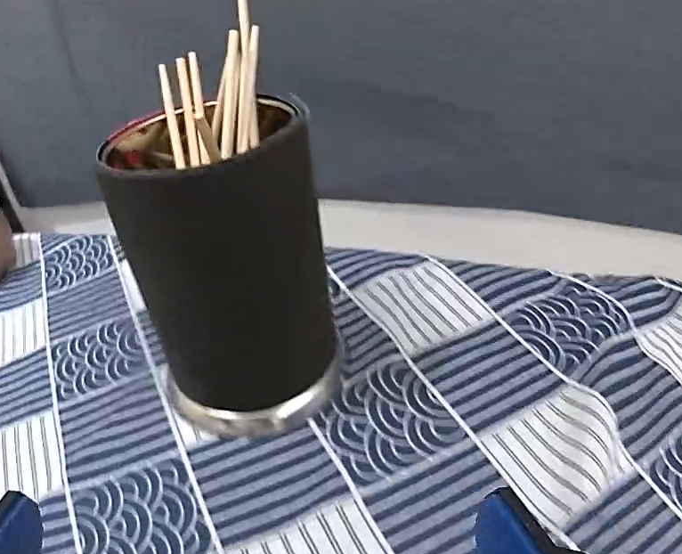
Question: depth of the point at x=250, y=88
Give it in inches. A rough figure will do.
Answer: 11 in

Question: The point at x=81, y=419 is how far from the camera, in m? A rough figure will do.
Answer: 0.32 m

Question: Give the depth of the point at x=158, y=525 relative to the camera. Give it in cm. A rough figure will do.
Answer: 26 cm

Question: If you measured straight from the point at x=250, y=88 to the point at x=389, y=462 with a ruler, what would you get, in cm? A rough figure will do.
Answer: 21 cm

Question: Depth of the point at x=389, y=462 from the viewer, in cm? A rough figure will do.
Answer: 28 cm

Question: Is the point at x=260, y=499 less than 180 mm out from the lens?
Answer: Nope

